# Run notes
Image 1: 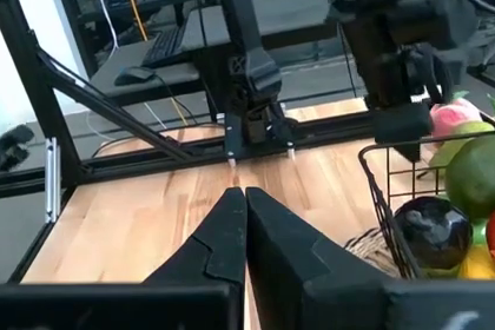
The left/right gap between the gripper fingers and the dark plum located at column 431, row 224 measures 6.7 in to the right.
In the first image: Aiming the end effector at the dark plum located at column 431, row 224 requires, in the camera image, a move down.
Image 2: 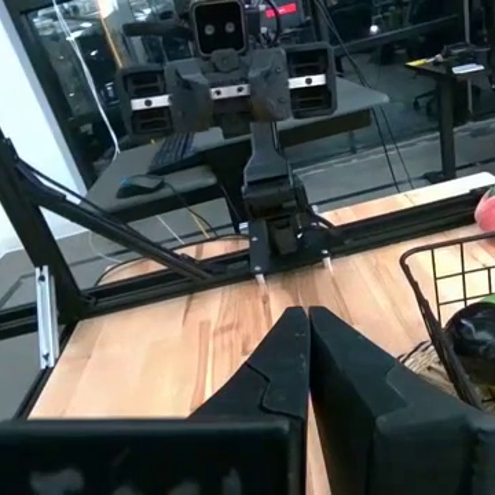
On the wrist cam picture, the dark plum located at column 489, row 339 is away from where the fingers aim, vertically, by 4.6 in down.
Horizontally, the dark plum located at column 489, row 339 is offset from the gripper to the right.
